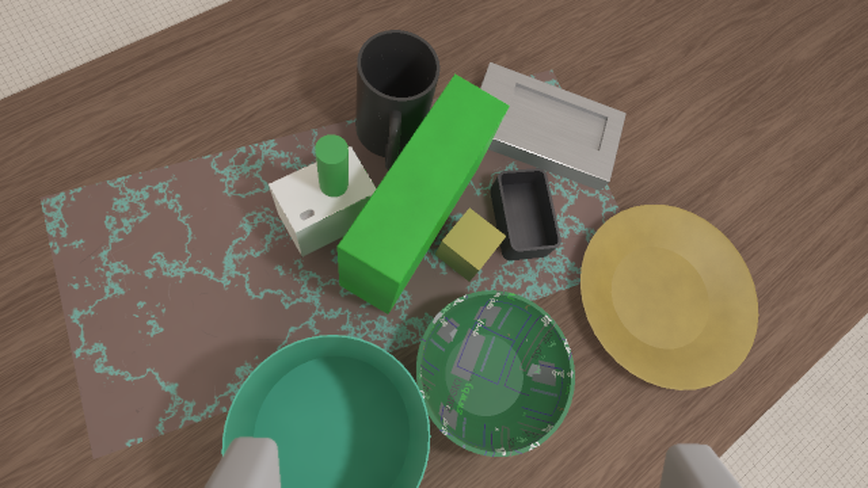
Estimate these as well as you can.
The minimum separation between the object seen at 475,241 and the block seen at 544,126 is 9.0 cm.
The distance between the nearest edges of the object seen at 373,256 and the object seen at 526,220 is 2.2 cm.
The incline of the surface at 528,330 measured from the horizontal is 55 degrees.
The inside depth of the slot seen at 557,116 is 0.6 cm.
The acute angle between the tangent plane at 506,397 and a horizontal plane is 1 degree.
